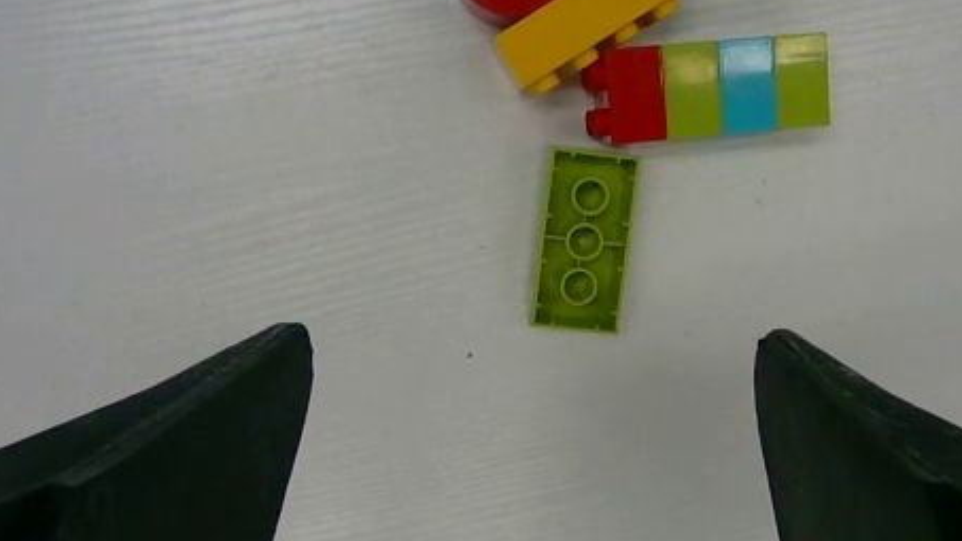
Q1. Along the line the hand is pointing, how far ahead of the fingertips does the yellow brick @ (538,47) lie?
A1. 139 mm in the pointing direction.

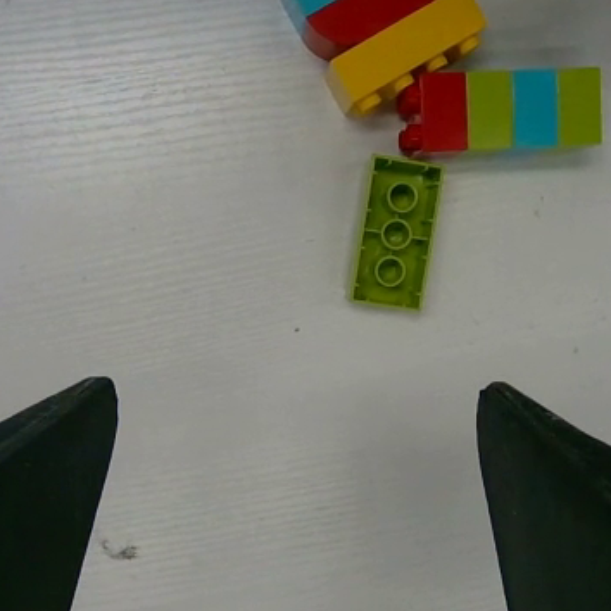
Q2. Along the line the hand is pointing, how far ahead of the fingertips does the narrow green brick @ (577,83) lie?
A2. 167 mm in the pointing direction.

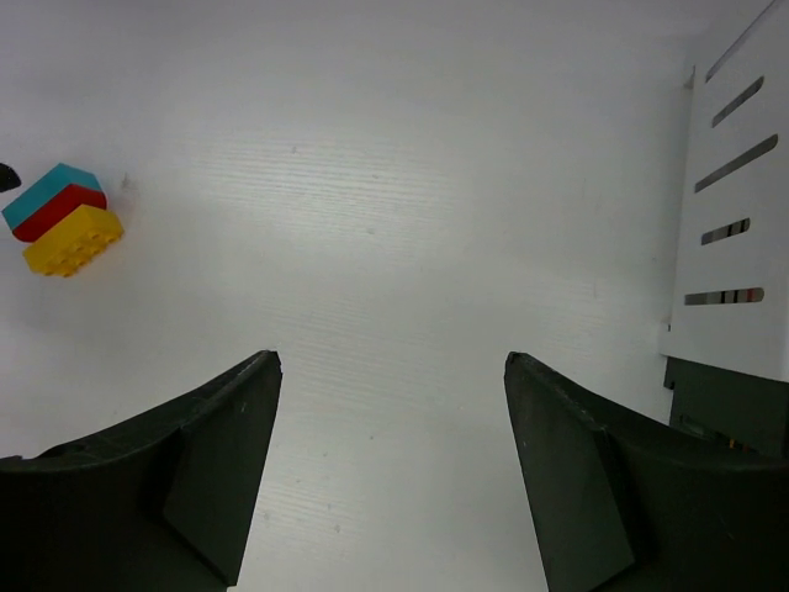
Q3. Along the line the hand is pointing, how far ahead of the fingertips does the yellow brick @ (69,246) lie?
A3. 175 mm in the pointing direction.

